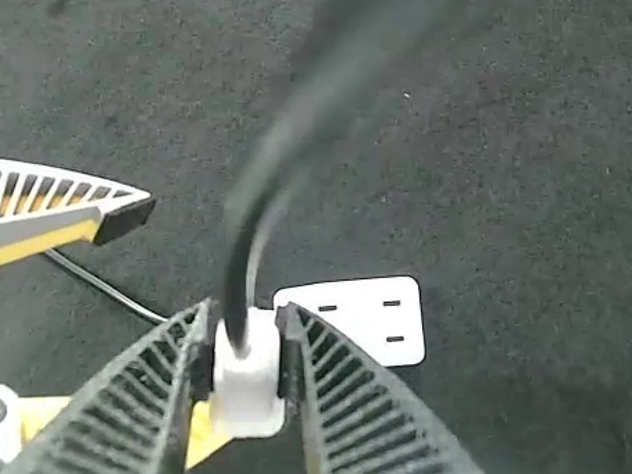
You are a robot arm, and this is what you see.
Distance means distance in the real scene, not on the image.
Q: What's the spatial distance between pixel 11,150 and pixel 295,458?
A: Estimated: 16.3 centimeters.
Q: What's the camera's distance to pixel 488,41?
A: Somewhere near 25.1 centimeters.
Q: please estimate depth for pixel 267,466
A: Roughly 21.9 centimeters.
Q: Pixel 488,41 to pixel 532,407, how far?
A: roughly 13.8 centimeters
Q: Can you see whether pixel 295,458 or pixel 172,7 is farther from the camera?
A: I think pixel 172,7.
